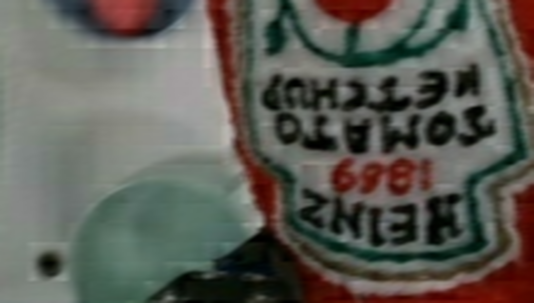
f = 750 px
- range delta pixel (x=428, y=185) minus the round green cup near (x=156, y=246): -34.1 centimeters
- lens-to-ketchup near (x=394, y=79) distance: 13.5 centimeters
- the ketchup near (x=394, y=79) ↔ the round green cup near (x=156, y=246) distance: 36.6 centimeters
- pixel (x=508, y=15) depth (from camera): 13.2 centimeters
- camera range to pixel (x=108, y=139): 48.0 centimeters
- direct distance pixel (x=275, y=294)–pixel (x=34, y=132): 38.6 centimeters
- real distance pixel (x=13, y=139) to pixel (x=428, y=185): 39.0 centimeters
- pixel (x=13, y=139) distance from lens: 47.9 centimeters
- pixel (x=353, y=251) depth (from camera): 14.4 centimeters
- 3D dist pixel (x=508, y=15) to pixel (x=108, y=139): 37.7 centimeters
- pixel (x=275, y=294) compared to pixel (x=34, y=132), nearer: pixel (x=275, y=294)
